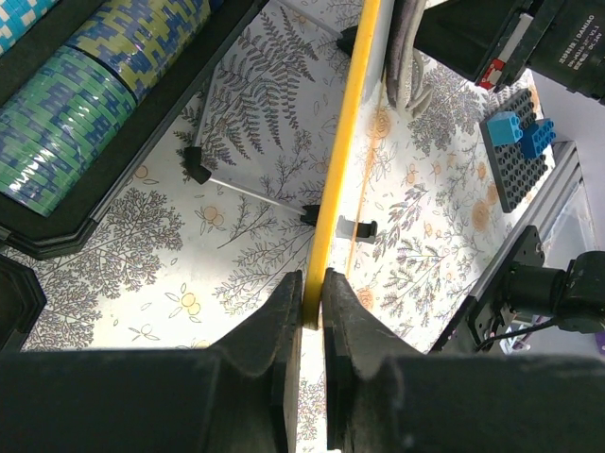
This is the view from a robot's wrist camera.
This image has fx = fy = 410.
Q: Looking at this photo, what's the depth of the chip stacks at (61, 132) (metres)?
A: About 0.178 m.
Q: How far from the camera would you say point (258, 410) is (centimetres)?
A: About 5.1 cm.
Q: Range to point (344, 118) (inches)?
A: About 5.4 in.
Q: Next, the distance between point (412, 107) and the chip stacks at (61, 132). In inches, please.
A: About 13.0 in.
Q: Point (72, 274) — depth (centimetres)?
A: About 23.9 cm.
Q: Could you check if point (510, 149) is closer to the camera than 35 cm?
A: No.
